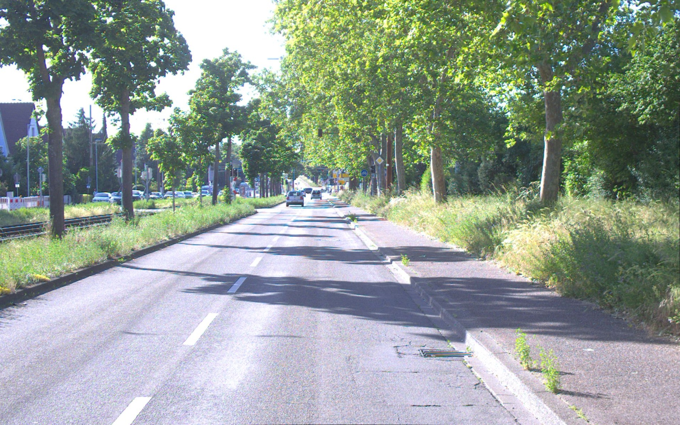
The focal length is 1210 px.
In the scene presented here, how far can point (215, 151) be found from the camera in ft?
184

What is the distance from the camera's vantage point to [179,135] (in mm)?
45400

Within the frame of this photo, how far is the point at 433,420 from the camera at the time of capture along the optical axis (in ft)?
26.5

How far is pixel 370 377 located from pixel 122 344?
303cm

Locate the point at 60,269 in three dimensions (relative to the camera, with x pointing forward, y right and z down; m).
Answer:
(19.56, -4.47, 0.99)

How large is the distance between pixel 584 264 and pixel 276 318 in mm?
3892

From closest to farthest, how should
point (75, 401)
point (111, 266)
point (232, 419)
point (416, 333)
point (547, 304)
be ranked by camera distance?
point (232, 419) → point (75, 401) → point (416, 333) → point (547, 304) → point (111, 266)

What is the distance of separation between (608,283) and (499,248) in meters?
9.97

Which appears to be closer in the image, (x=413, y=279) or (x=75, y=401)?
(x=75, y=401)

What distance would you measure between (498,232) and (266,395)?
14727 millimetres

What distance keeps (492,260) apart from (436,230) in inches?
475

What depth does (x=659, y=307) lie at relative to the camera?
11.8m

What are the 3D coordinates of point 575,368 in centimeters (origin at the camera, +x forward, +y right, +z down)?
(952, 186, 125)

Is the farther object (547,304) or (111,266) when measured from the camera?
(111,266)

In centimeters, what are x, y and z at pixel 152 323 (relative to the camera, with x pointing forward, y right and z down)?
(1355, -207, 128)

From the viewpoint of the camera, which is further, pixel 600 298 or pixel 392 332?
pixel 600 298

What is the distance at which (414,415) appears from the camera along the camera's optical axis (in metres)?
8.29

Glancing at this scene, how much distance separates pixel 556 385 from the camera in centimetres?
853

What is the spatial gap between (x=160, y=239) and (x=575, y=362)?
2155 centimetres

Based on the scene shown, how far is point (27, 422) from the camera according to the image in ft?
26.0

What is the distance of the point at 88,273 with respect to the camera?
67.2ft

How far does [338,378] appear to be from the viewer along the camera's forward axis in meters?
9.75

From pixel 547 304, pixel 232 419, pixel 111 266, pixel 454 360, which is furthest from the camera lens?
pixel 111 266
